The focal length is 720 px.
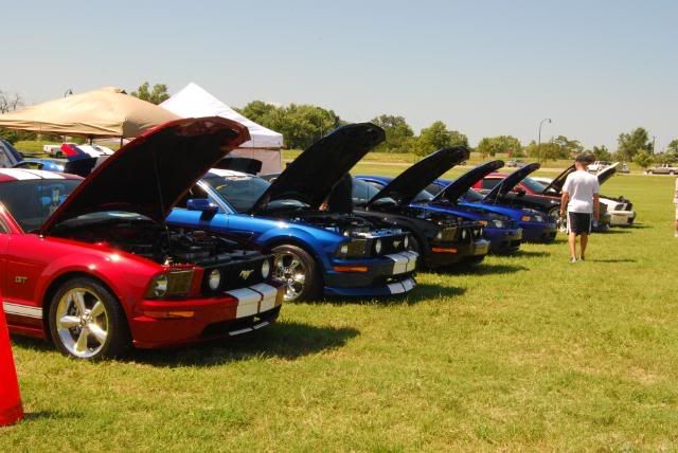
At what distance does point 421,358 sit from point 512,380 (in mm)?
772

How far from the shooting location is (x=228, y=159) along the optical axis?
1307 cm

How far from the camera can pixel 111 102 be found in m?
13.3

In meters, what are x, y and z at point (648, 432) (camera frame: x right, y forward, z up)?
(1.81, 4.20, -1.20)

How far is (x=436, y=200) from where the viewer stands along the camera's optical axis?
11.7 m

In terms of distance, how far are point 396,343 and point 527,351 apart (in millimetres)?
1087

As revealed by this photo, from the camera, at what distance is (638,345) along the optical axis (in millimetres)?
6281

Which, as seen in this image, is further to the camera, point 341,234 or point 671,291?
point 671,291

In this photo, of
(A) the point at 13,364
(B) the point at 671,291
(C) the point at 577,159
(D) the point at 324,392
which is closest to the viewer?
(A) the point at 13,364

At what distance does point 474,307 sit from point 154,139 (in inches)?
160

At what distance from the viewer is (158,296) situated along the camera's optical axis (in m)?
4.93

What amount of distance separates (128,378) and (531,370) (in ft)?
9.55

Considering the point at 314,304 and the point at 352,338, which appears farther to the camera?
the point at 314,304

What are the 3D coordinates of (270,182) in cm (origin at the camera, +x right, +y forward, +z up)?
(-81, 853, 52)

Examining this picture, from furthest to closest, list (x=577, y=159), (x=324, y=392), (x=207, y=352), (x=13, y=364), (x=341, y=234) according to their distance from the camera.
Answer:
1. (x=577, y=159)
2. (x=341, y=234)
3. (x=207, y=352)
4. (x=324, y=392)
5. (x=13, y=364)

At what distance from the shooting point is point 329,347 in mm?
5844

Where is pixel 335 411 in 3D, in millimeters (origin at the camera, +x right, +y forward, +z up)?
(-23, 4371, -1125)

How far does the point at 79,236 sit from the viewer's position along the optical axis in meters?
5.55

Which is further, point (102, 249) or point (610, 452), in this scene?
point (102, 249)

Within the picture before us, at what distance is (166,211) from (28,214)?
1.11 meters

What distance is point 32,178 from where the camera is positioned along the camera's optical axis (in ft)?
19.7

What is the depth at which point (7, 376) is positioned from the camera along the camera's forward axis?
3.83 meters

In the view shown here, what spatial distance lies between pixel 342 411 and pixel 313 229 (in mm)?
3179
